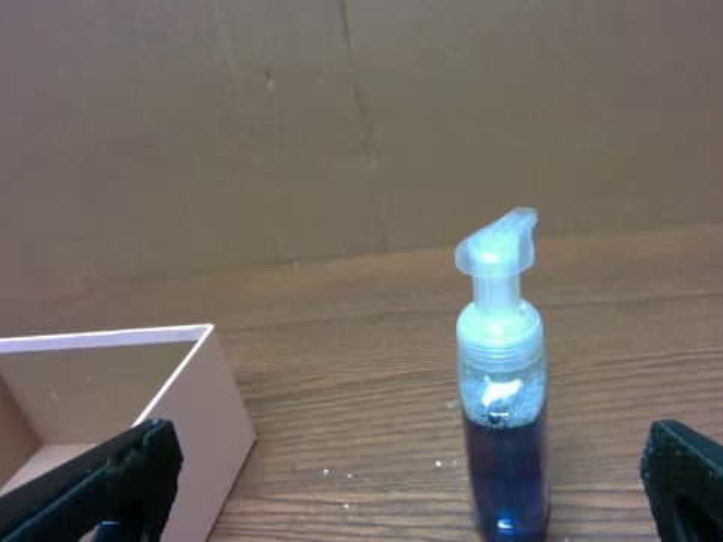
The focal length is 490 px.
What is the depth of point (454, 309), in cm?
48.8
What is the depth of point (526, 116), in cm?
54.7
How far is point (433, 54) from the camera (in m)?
0.528
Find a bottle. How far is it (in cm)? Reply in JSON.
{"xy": [503, 363], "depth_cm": 22.2}
